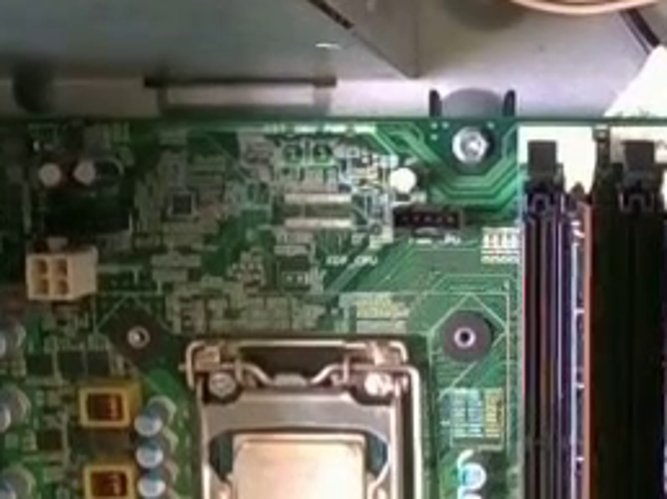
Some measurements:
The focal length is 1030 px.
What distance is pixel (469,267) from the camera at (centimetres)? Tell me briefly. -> Close to 23.1 centimeters.
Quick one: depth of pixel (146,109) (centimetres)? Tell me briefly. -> Depth: 24.5 centimeters.
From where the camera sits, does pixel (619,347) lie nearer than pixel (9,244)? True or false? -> true
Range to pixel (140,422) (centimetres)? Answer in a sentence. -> It's roughly 23.9 centimeters from the lens.
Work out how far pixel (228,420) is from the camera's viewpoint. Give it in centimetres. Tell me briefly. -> 23.9 centimeters from the camera.
